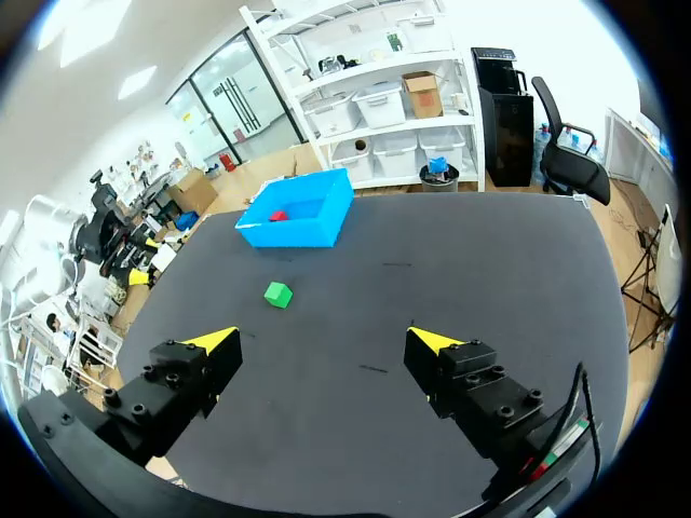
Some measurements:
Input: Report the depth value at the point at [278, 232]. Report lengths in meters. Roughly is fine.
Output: I'd estimate 0.43m.
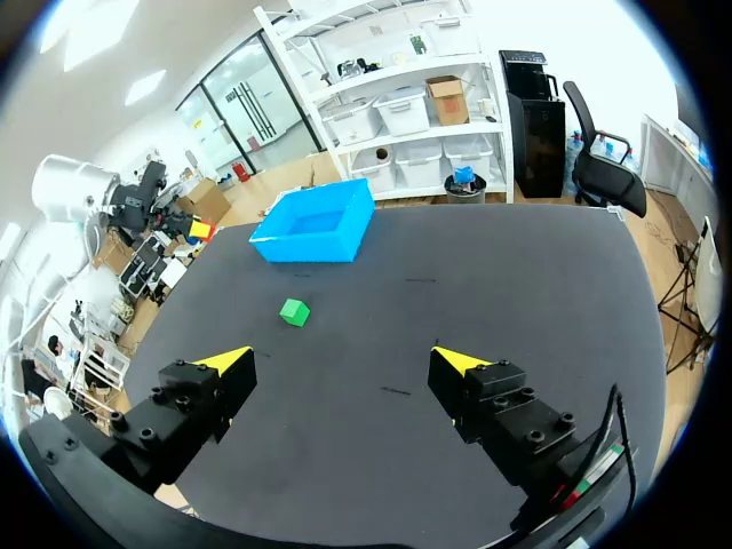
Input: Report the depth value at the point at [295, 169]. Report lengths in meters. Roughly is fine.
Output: I'd estimate 3.17m.
